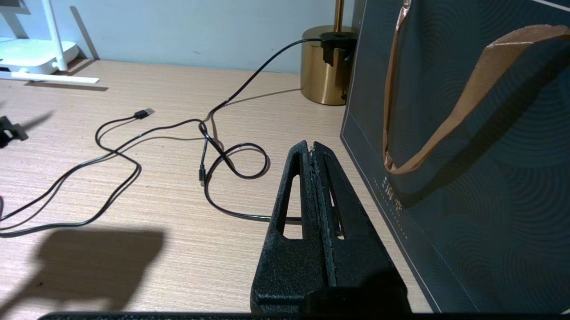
please estimate depth for the spot at pixel (180, 143) 44.0 cm
Find the distance between the spot at pixel (147, 200) and the spot at pixel (71, 141). 19.4 cm
Can you measure the spot at pixel (389, 156) to the spot at pixel (340, 30)? 30.2 cm
Compared with the spot at pixel (340, 30), is the spot at pixel (389, 156) closer to the camera? Return a boolean. true
Quick one: depth of the spot at pixel (71, 141)? 43.9 cm
